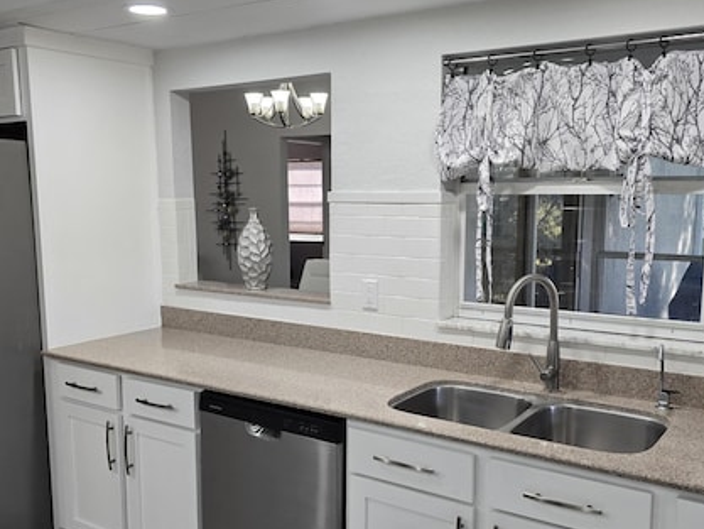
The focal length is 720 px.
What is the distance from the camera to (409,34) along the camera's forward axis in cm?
266

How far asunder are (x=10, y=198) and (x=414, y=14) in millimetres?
1713

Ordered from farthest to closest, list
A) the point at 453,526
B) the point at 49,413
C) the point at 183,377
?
the point at 49,413
the point at 183,377
the point at 453,526

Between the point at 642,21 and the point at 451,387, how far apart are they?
4.30 ft

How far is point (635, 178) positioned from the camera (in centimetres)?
227

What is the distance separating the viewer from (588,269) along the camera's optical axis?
2614 millimetres

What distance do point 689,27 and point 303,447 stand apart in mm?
1721

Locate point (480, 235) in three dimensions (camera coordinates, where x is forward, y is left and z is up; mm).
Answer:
(2649, -472, 104)

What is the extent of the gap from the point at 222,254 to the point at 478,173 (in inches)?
144

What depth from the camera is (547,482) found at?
185cm

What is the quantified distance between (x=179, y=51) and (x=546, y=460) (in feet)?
8.01

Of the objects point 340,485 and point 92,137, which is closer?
point 340,485

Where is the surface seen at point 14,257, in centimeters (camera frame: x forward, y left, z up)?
(287, 135, 3)

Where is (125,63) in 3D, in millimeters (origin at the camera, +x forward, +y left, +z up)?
(3265, 1017, 900)

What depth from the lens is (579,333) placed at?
2427mm

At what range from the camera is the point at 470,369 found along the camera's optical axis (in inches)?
103

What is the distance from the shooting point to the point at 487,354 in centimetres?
258

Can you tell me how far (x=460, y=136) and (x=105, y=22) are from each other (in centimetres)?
142

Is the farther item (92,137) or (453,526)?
(92,137)

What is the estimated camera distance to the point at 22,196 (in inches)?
114

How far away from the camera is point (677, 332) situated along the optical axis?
2.34m

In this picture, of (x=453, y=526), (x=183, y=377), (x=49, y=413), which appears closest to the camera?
(x=453, y=526)

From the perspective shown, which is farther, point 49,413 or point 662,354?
point 49,413
